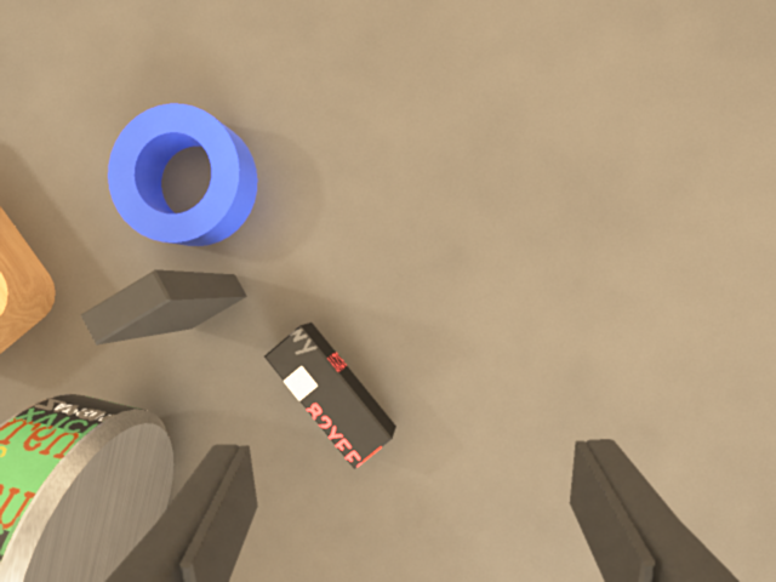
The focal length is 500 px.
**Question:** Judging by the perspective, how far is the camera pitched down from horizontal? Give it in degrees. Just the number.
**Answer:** 84

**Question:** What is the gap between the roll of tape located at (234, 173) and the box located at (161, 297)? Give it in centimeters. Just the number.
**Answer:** 1.6

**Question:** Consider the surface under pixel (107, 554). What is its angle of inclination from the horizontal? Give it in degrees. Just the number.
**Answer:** 90

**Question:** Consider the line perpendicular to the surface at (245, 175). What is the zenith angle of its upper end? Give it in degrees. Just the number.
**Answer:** 90

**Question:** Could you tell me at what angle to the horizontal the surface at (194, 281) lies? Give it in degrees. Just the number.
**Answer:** 90

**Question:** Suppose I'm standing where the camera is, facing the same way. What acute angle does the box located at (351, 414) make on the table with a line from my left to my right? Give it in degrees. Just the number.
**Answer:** 50

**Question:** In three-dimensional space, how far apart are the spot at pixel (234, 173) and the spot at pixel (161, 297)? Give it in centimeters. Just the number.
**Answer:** 6.3

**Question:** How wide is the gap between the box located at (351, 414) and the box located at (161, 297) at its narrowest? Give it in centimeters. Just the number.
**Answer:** 2.6

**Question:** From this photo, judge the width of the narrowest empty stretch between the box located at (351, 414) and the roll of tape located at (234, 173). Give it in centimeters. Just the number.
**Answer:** 5.1

